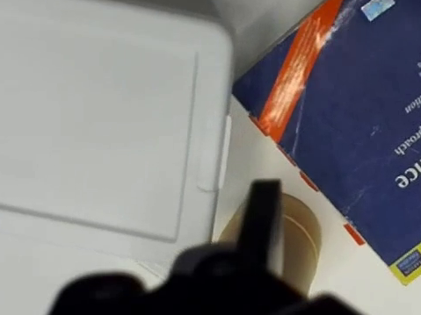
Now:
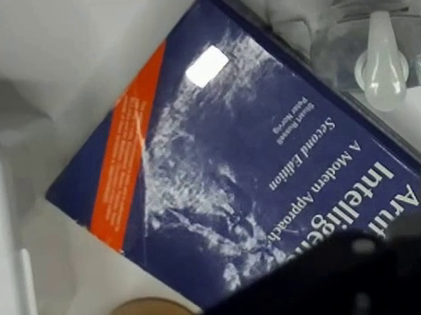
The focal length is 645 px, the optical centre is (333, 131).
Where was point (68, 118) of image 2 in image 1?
[249, 34]
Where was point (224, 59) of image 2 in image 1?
[391, 2]
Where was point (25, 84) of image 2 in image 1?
[221, 2]
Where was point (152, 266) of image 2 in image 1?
[297, 157]
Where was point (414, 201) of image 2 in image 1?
out of view
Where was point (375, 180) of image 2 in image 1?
out of view
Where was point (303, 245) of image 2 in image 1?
out of view
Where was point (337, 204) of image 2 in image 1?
out of view
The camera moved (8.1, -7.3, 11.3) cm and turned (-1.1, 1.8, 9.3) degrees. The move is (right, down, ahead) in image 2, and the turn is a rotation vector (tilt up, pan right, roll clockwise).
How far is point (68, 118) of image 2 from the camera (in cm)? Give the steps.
Same point in image 1: (249, 34)
Lens distortion: small
Corrected for the turn = (249, 34) rotated by (1.1, -1.8, -9.3) degrees = (212, 37)
Parallax in x = 212 − 68 = 144 px
Pixels from centre = 212 − 333 = -121 px
Depth = (focal length × move right − pixels from centre × move ahead) / parallax = (645 × 8.1 − (-121) × 11.3) / 144 = (5224.5 − (-1367.3)) / 144 = 6591.8 / 144 = 45.8 cm
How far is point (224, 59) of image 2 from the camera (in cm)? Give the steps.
Same point in image 1: (391, 2)
Lens distortion: small
Corrected for the turn = (391, 2) rotated by (1.1, -1.8, -9.3) degrees = (348, -17)
Parallax in x = 348 − 224 = 124 px
Pixels from centre = 348 − 333 = 15 px
Depth = (focal length × move right − pixels from centre × move ahead) / parallax = (645 × 8.1 − 15 × 11.3) / 124 = (5224.5 − 169.5) / 124 = 5055 / 124 = 40.8 cm
